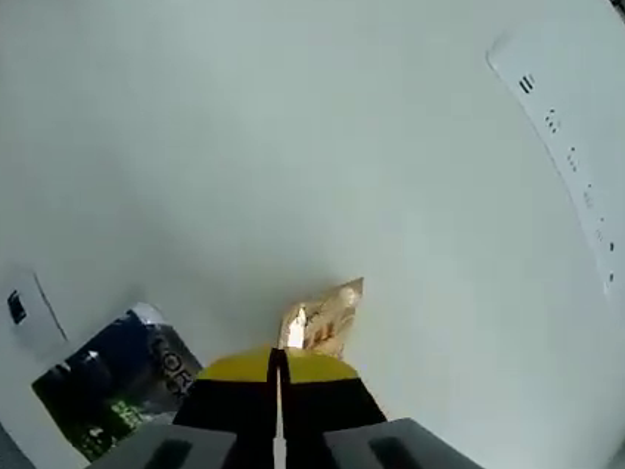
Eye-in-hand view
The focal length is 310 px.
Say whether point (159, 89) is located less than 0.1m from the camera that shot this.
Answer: No
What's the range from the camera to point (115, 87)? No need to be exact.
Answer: 0.17m
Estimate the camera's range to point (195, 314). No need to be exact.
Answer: 0.18m
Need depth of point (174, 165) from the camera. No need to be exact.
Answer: 0.18m
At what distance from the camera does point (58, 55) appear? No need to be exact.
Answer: 0.16m
